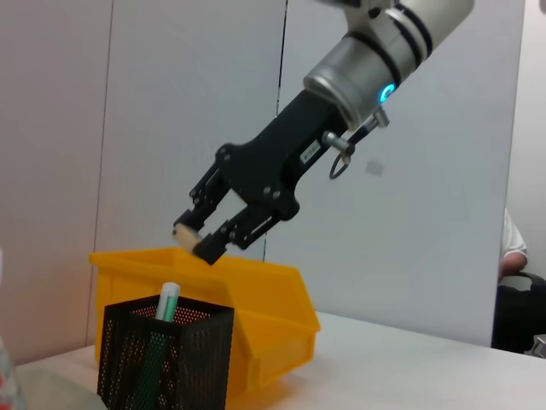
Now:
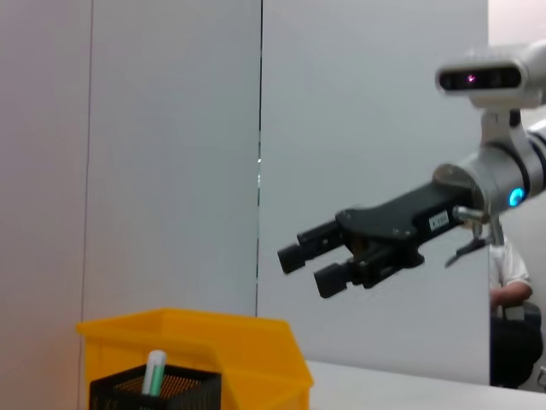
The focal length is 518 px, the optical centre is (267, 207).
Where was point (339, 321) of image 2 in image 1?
[347, 275]
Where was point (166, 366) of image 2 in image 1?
[179, 298]
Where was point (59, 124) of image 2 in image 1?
[79, 50]
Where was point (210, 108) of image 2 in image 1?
[232, 49]
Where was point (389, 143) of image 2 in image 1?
[414, 98]
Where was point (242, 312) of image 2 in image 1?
[251, 259]
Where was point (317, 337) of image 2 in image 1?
[323, 289]
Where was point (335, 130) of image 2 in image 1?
hidden
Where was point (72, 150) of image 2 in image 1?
[92, 79]
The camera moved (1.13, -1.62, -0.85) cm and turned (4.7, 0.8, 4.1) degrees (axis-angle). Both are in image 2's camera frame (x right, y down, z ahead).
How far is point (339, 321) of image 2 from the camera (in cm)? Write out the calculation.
Same point in image 1: (347, 275)
Lens distortion: small
Without the rotation = (347, 275) rotated by (-4.7, -0.8, -4.1) degrees = (347, 313)
Disparity in x = 347 - 339 = 8 px, too small to triangulate
Depth ≈ 91.7 cm
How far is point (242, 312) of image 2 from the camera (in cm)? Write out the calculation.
Same point in image 1: (251, 259)
Lens distortion: small
Without the rotation = (251, 259) rotated by (-4.7, -0.8, -4.1) degrees = (249, 304)
Disparity in y = 304 - 312 = -8 px, too small to triangulate
Depth ≈ 95.6 cm
